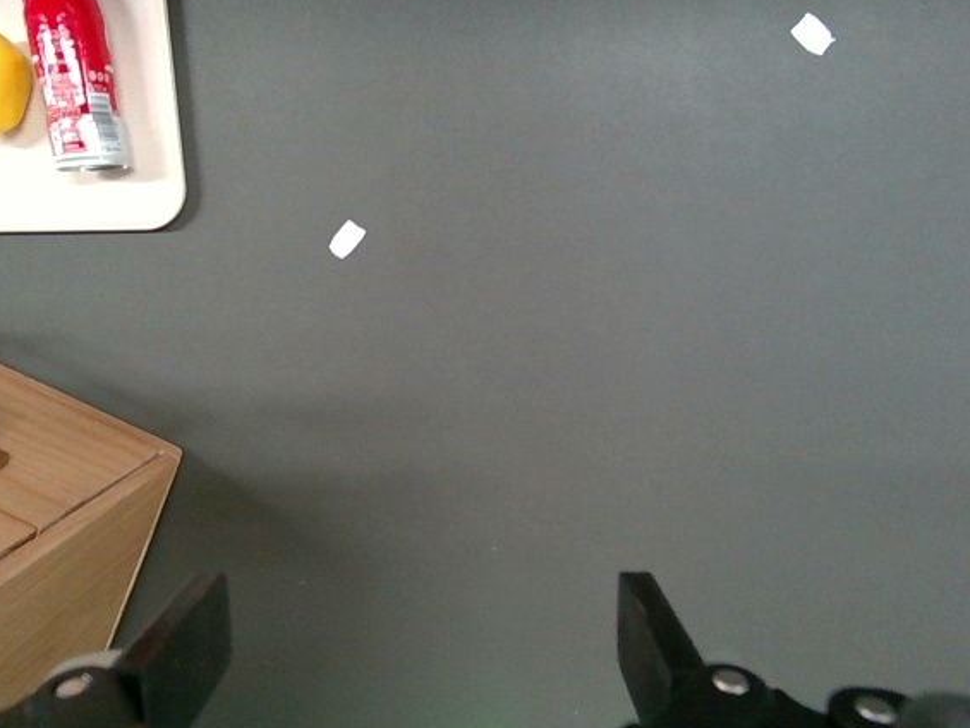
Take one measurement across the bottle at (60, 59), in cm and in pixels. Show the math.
True size ≈ 5.2 cm
Edges: (35, 65), (109, 50)
Apparent size = √((109 - 35)² + (65 - 50)²) = 76 px
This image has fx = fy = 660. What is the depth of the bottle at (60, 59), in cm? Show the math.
Depth = focal length × true size / apparent size = 660 × 5.2 / 76 = 45.2 cm
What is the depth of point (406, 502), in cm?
57.6
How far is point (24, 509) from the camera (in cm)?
41.4
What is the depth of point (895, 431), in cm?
53.3
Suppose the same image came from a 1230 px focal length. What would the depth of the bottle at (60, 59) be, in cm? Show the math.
Depth = focal length × true size / apparent size = 1230 × 5.2 / 76 = 84.2 cm
